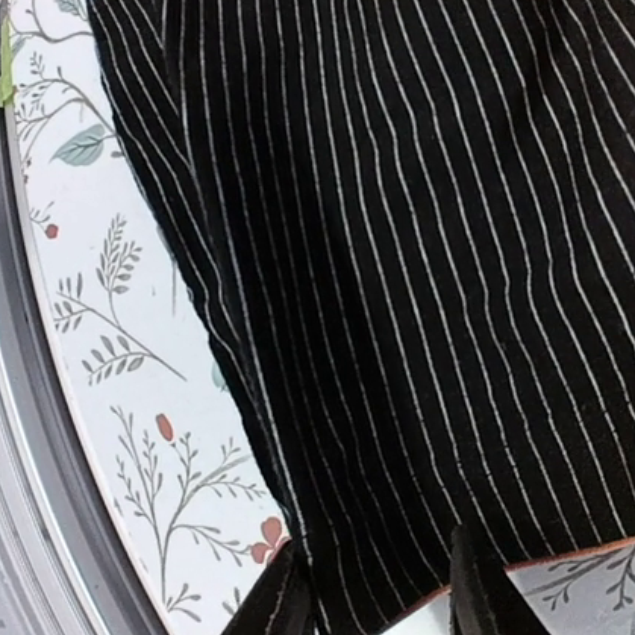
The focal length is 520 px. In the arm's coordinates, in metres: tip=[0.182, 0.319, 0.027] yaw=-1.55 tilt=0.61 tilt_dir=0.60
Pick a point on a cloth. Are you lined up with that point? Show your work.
Cloth: at (500, 199)
Where the gripper would land, going straight down: (393, 546)
Gap right in the image ≈ 0.023 m
Gap up in the image ≈ 0.072 m
Image right, in the arm's axes = (cos(yaw), sin(yaw)) = (cos(-1.55), sin(-1.55)) = (0.021, -1.000)
Image up, in the arm's axes = (-sin(yaw), cos(yaw)) = (1.000, 0.021)
Move = gap right × image right + gap up × image up = 0.023 × (0.021, -1.000) + 0.072 × (1.000, 0.021) = (0.072, -0.021) m
Target = tip + move = (0.182, 0.319) + (0.072, -0.021) = (0.254, 0.298) m
Length of the move = √(0.072² + (-0.021)²) = 0.075 m
Lined up (within 0.02 m)? 0.075 ≥ 0.02, so no
